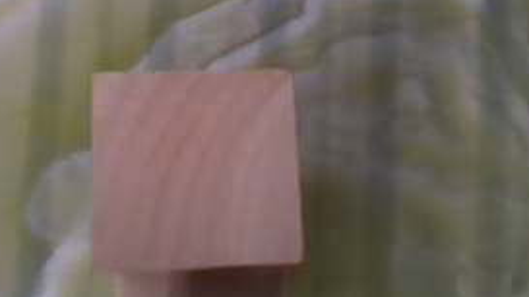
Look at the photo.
Prompt: Exceeds 2 centimetres in width: the block at x=198, y=210? Yes or no?
Response: yes

